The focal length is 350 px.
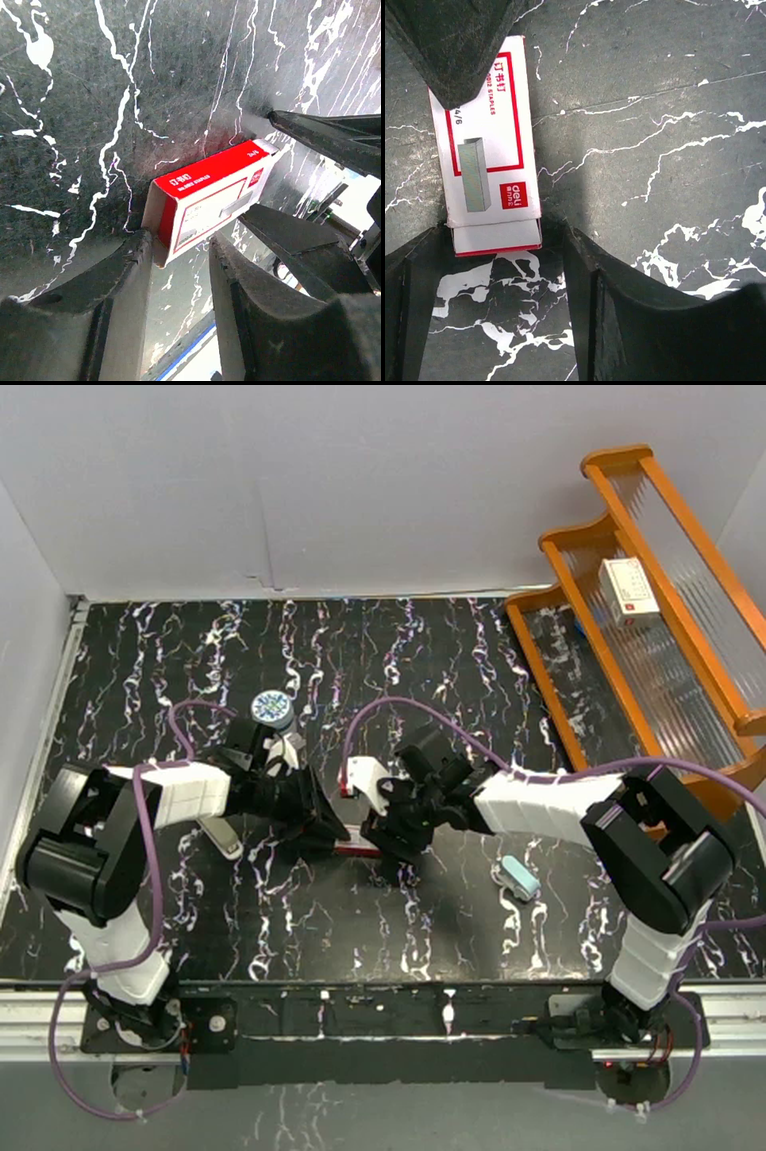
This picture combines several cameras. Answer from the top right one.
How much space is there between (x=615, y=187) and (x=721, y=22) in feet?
0.256

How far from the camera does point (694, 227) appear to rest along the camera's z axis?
16.3 centimetres

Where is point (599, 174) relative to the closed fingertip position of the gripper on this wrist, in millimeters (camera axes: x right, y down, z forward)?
(42, -26, 6)

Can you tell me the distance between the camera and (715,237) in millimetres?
165

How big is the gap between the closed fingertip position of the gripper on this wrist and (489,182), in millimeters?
28

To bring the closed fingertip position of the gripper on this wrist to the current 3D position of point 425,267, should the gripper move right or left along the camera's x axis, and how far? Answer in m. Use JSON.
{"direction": "left", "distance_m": 0.020}

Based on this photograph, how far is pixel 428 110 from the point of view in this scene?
135 millimetres

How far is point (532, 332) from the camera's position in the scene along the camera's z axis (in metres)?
0.160

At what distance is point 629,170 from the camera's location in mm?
153

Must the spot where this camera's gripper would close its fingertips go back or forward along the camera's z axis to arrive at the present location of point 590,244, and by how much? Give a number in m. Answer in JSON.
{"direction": "back", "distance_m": 0.025}

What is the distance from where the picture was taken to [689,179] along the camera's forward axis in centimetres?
15.9

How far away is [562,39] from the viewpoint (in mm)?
139

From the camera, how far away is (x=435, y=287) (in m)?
0.128

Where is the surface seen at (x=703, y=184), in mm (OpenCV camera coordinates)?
(55, -3, 160)

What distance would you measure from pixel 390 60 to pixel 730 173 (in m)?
0.151

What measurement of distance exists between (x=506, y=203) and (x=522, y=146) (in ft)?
0.074

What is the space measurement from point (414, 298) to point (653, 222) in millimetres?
105

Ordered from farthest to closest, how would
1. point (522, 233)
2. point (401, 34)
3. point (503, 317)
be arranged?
point (503, 317), point (522, 233), point (401, 34)

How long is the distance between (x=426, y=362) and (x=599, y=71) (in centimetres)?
15.4

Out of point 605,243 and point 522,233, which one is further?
point 605,243

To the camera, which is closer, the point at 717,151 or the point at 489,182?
the point at 489,182

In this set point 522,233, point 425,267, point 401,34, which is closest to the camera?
point 401,34

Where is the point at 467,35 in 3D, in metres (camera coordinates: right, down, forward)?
(-0.031, -0.045, 0.097)

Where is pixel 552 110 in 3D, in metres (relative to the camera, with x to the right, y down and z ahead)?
(-0.010, -0.033, 0.144)

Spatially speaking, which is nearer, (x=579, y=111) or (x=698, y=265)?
(x=579, y=111)

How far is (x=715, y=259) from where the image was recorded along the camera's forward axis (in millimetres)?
167

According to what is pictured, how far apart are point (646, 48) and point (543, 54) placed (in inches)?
1.65
